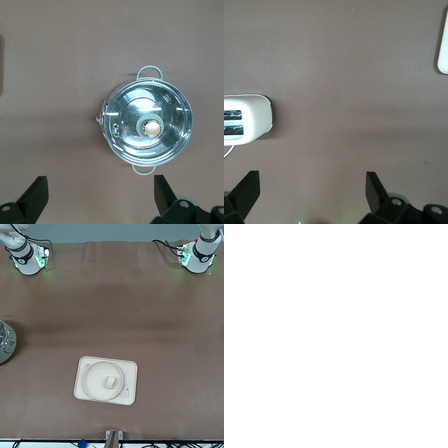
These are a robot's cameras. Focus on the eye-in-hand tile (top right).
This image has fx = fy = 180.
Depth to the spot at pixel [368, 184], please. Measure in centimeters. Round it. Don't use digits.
fourteen centimetres

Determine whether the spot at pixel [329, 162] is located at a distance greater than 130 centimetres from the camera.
no

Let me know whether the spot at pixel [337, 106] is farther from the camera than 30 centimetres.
yes

